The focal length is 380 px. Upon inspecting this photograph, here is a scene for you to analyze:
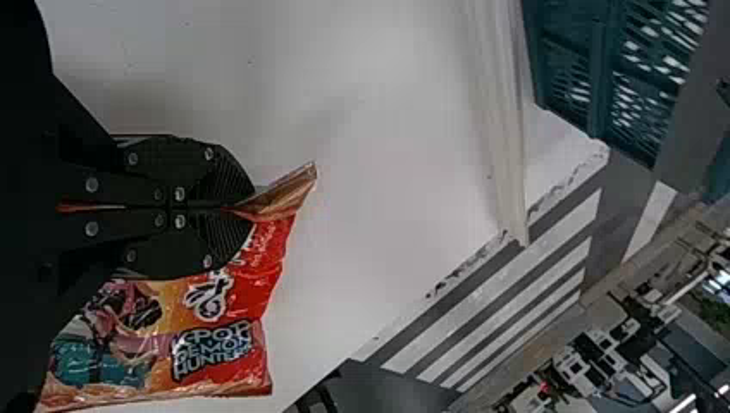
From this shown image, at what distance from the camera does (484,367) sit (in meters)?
5.198

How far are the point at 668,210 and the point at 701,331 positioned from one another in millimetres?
10216

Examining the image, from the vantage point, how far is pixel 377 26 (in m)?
0.230

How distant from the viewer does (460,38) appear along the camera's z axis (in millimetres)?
270

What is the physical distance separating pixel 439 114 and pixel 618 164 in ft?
10.094

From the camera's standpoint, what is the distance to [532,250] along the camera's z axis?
3040mm

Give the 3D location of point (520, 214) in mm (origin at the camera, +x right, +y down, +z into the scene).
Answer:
(177, 11, 441)

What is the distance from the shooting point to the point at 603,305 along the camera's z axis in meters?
5.685

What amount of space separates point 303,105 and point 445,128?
138 mm

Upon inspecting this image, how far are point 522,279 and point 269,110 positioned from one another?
140.80 inches

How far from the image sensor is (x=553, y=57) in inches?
12.06

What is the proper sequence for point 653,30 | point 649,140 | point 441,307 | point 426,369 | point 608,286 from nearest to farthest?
1. point 653,30
2. point 649,140
3. point 441,307
4. point 426,369
5. point 608,286

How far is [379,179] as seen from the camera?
0.325 m

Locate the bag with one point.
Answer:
(226, 317)

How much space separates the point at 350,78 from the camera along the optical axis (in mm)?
244

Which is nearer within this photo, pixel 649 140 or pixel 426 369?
pixel 649 140

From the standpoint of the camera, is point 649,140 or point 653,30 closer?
point 653,30

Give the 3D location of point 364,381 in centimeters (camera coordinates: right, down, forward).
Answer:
(-5.4, 140.9, 297.4)
